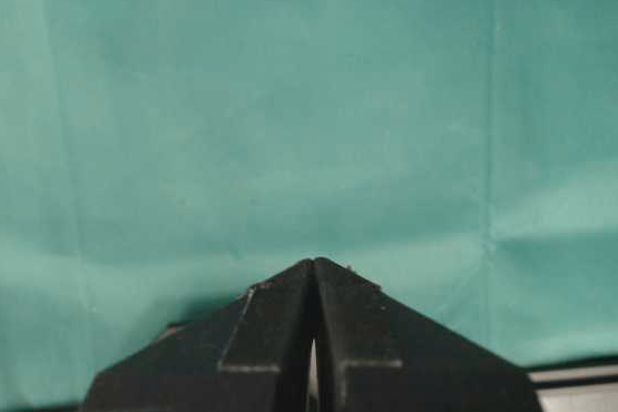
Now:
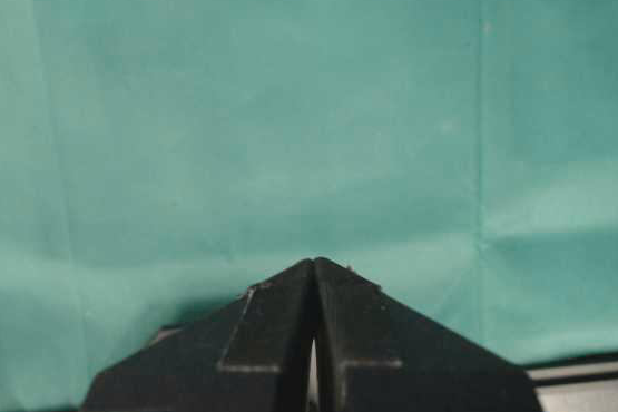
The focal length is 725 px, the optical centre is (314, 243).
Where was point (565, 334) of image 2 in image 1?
[572, 336]
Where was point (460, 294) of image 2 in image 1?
[467, 295]
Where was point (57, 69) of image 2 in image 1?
[66, 66]
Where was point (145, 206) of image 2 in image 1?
[152, 204]
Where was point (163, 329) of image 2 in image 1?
[169, 326]
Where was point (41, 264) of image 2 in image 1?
[49, 261]
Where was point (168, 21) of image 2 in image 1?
[177, 19]
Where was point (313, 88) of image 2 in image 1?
[322, 87]
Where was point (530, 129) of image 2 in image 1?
[540, 130]
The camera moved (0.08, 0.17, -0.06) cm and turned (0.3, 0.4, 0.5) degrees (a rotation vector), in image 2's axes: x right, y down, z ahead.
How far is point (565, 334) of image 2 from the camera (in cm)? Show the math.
Match in image 1: (572, 336)
Lens distortion: small
Without the rotation = (572, 336) rotated by (-0.3, -0.4, -0.5) degrees = (567, 337)
Shift in y = 337 − 334 = 3 px, too small to triangulate
Estimated depth ≈ 35.5 cm
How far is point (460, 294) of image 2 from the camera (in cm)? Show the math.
Match in image 1: (467, 295)
Lens distortion: small
Without the rotation = (467, 295) rotated by (-0.3, -0.4, -0.5) degrees = (462, 297)
Shift in y = 297 − 294 = 3 px, too small to triangulate
Estimated depth ≈ 34.5 cm
